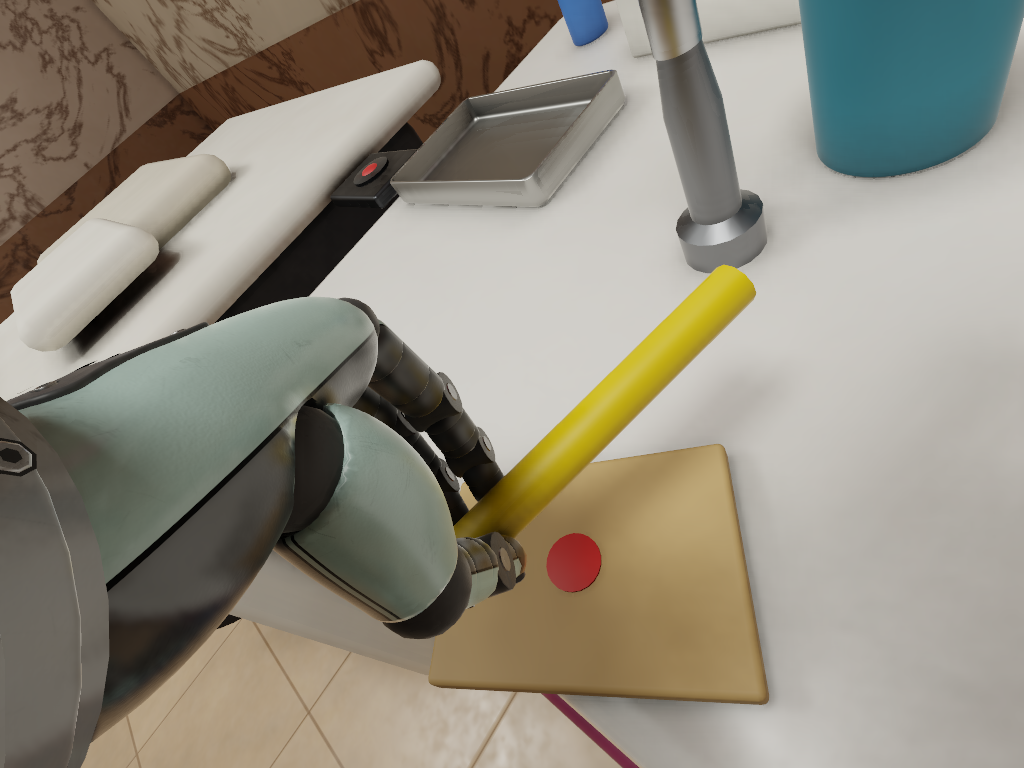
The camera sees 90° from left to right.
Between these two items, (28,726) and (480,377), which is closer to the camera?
(28,726)

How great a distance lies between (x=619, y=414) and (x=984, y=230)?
0.212 m

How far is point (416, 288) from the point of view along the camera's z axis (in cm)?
46.0

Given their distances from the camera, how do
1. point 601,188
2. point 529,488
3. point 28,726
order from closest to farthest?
point 28,726, point 529,488, point 601,188

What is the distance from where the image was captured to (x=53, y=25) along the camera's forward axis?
6.972 ft

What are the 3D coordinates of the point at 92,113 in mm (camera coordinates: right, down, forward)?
(-1865, -1203, 2274)

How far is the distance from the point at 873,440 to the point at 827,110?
7.33 inches

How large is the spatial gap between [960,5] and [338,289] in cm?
49.3

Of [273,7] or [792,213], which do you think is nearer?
[792,213]

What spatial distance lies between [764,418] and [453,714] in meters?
1.139

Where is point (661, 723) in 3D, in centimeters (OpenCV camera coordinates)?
(5.5, 12.6, 18.9)

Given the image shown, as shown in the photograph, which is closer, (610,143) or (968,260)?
(968,260)

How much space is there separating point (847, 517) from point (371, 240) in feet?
1.682

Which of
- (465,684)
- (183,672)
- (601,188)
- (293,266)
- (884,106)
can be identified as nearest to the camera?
(465,684)

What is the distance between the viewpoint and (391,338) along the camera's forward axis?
14.4 cm

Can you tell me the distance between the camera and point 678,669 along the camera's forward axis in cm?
18.6

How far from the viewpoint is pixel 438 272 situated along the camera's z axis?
458 millimetres

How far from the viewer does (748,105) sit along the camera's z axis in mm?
384

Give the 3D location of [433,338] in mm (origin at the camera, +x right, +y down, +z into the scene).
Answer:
(-62, -36, 402)

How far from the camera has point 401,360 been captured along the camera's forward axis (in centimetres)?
14.9

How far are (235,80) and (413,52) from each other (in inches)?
44.97

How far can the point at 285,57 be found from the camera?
1.655 meters

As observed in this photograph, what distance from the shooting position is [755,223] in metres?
0.281
